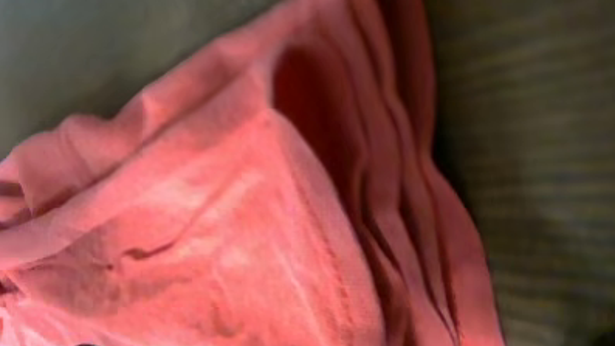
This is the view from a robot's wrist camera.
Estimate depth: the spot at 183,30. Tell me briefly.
Roughly 157 mm.

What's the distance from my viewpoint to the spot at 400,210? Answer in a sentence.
I'd say 101 mm.

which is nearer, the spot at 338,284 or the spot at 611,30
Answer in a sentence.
I'd say the spot at 611,30.

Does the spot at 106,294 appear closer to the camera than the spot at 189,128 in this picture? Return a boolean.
False

